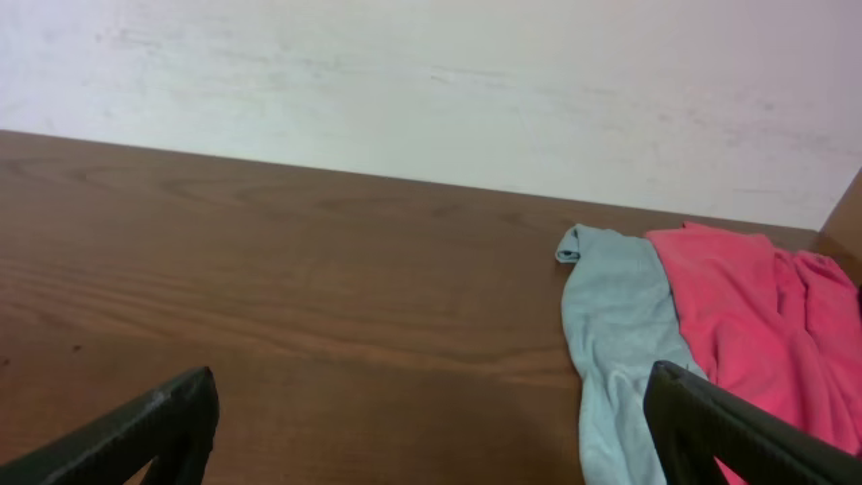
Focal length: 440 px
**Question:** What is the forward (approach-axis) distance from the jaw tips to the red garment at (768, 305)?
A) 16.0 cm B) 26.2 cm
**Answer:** B

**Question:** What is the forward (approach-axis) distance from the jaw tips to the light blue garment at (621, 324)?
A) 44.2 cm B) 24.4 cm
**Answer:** B

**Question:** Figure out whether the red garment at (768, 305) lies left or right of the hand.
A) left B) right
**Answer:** B

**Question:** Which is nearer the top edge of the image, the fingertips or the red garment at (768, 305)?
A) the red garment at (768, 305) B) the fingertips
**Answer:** A

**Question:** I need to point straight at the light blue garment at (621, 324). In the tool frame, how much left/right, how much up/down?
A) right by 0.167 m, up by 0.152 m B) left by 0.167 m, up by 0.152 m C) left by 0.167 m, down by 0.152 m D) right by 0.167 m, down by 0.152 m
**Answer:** D

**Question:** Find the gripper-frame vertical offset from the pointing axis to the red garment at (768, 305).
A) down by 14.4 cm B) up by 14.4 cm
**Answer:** A

